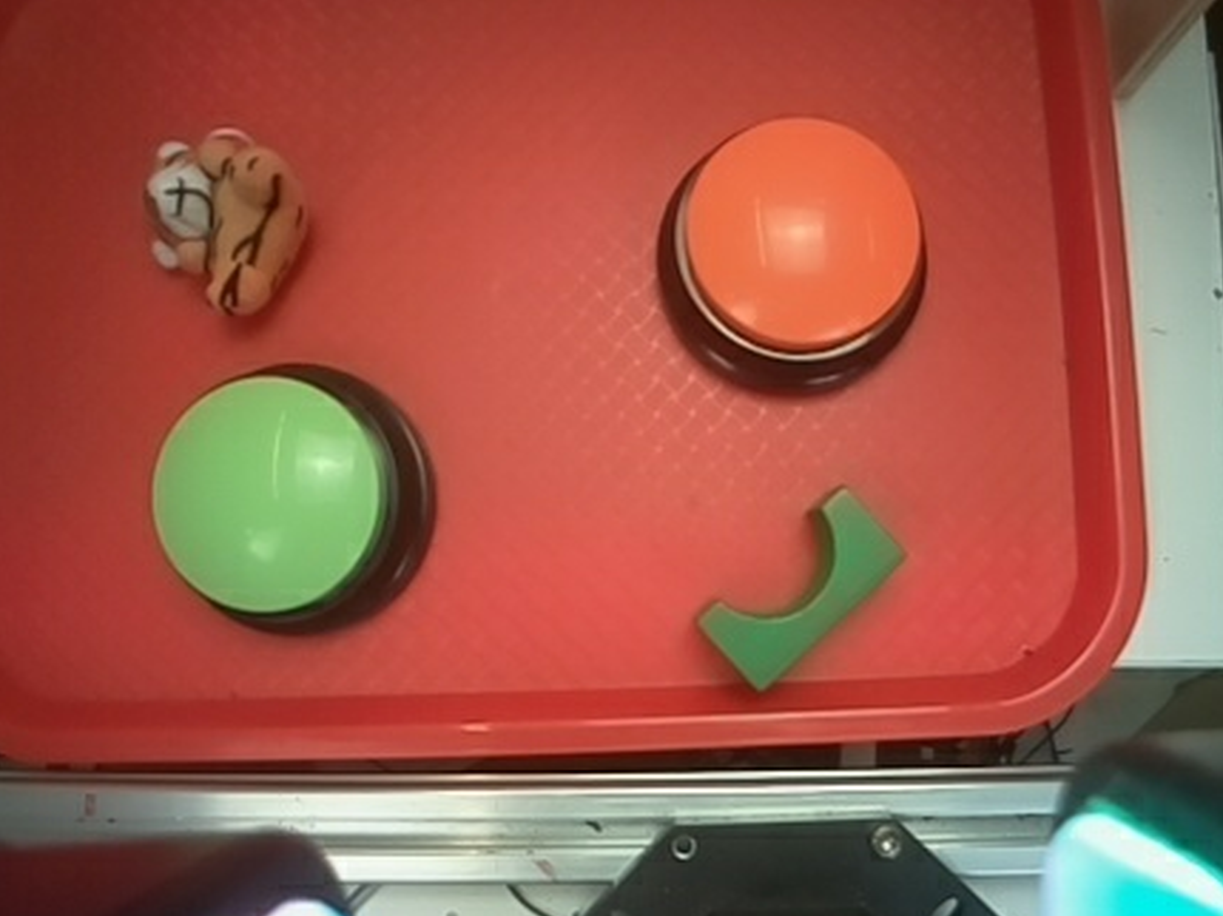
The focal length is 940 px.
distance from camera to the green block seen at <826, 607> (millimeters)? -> It's 293 mm away.
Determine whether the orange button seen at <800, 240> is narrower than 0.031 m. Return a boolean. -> False
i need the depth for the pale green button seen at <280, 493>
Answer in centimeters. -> Looks like 27.2 cm.
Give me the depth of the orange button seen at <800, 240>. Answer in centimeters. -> Roughly 28.2 cm.
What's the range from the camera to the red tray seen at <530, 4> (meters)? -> Depth: 0.314 m.
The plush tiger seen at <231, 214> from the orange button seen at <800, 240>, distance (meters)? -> My estimate is 0.175 m.
